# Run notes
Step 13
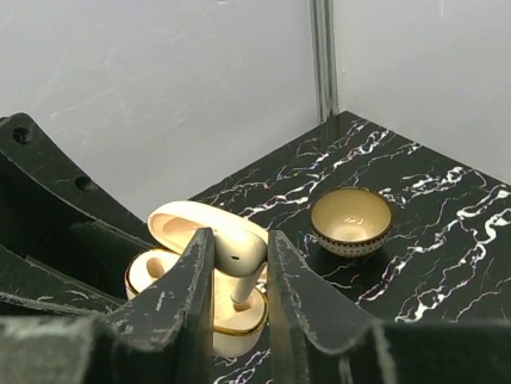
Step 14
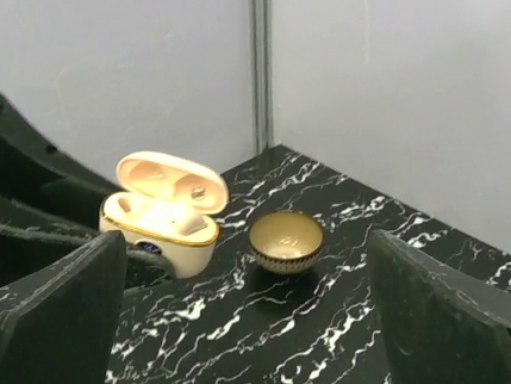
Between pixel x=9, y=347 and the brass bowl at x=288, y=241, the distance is 63 cm.
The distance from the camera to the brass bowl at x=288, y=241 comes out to 70 cm.
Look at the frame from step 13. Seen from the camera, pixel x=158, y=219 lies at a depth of 17 cm.
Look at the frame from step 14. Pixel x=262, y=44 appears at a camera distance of 89 cm.
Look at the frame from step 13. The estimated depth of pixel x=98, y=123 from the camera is 68 cm.
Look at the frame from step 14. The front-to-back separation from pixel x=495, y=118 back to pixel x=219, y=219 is 16 cm.
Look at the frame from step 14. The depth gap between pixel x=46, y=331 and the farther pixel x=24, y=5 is 50 cm.
